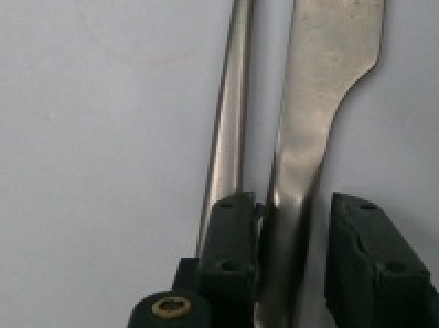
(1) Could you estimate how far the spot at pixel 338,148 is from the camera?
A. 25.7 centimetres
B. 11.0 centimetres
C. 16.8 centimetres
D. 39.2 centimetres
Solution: B
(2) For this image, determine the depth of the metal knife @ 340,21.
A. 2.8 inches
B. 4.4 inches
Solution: B
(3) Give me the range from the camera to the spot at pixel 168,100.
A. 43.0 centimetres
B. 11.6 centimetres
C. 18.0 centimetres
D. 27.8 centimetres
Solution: B
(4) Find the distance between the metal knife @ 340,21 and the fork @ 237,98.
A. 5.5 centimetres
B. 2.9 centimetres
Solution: B
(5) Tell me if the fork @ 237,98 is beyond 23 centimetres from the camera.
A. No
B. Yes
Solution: A
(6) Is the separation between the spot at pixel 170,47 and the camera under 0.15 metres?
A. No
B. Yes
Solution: B
